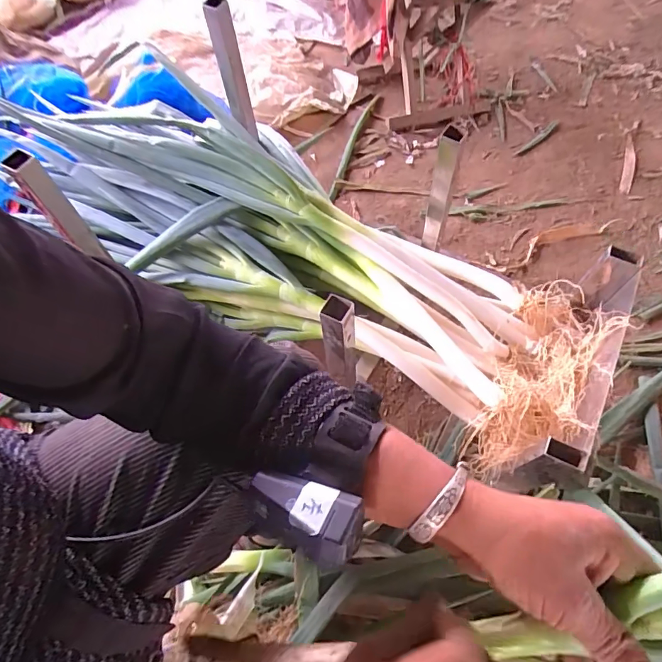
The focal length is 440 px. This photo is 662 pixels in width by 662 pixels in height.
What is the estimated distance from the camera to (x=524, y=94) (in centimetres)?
129.6

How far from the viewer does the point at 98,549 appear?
35.3 centimetres

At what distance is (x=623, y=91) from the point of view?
1284mm

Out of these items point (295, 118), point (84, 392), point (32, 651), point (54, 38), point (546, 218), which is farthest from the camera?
point (54, 38)

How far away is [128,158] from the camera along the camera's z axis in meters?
0.690

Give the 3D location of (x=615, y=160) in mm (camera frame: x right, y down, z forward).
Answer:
(741, -441, 1125)

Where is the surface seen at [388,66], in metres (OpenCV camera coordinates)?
(0.165, -0.732, 1.268)

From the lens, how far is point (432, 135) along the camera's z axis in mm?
1188

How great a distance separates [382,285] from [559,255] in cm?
59.4

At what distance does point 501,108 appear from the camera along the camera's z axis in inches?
50.07

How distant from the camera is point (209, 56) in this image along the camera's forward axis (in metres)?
1.285

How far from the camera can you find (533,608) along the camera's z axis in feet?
0.726

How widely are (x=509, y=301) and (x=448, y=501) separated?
447mm

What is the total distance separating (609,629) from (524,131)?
1291 millimetres

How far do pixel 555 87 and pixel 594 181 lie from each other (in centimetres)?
37.3

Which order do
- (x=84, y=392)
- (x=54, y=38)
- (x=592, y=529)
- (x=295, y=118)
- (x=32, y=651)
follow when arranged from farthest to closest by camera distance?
(x=54, y=38)
(x=295, y=118)
(x=32, y=651)
(x=84, y=392)
(x=592, y=529)

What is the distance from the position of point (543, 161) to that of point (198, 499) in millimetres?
1197

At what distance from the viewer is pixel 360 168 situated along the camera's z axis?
3.742 ft

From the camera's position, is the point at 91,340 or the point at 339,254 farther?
the point at 339,254

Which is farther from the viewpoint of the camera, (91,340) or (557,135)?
(557,135)

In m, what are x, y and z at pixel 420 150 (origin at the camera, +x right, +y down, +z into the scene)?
(0.238, -0.468, 1.174)

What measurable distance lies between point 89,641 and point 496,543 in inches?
12.98
